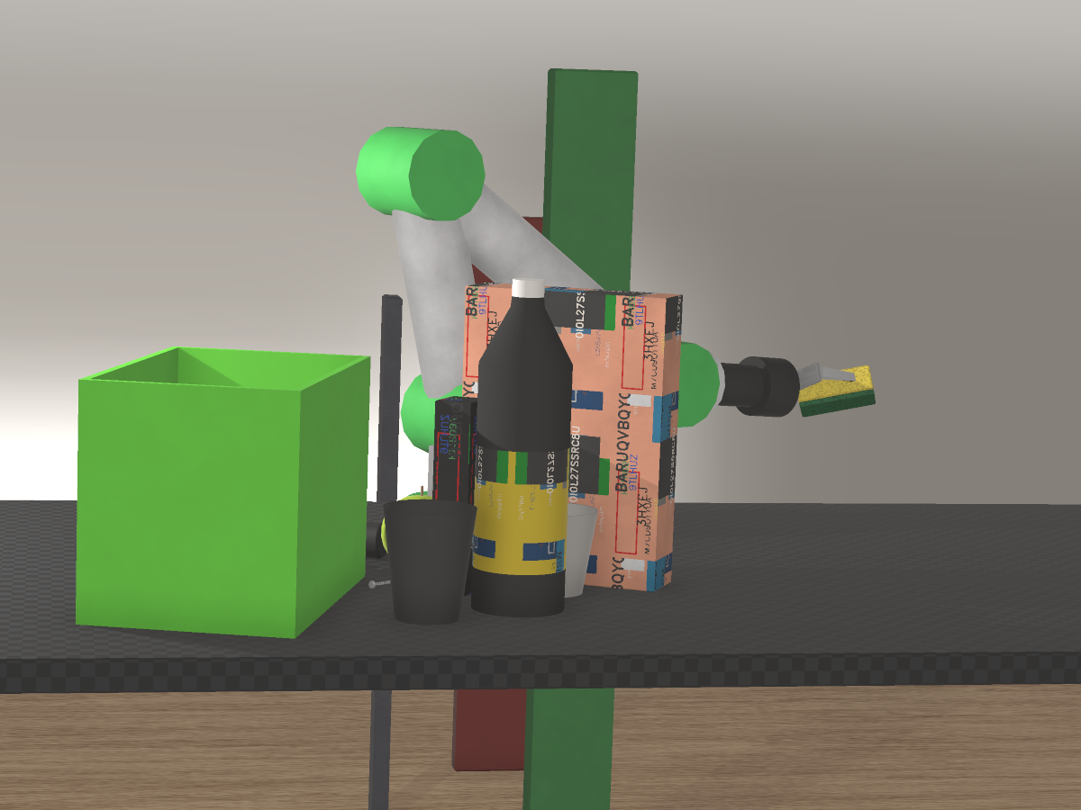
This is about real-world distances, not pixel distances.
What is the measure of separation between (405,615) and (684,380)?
0.68m

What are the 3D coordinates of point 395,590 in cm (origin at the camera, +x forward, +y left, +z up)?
(239.7, 13.2, -17.0)

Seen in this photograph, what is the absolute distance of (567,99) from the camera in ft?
14.29

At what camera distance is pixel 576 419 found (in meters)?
2.58

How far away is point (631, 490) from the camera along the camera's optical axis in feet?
8.44

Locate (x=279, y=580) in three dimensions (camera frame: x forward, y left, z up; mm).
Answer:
(2309, 229, -154)

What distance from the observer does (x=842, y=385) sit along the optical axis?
3.16 m

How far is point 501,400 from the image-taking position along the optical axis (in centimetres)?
241.6

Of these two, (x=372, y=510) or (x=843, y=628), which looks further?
(x=372, y=510)

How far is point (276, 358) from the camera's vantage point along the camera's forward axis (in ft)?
8.49

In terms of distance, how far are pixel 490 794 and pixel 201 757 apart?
628mm

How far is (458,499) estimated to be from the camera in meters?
2.52

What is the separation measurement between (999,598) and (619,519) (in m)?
0.39

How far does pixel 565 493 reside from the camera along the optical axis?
2449 mm

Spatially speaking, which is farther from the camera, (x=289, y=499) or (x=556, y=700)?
(x=556, y=700)

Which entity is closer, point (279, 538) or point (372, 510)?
point (279, 538)

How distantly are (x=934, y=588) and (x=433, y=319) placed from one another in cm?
60.3
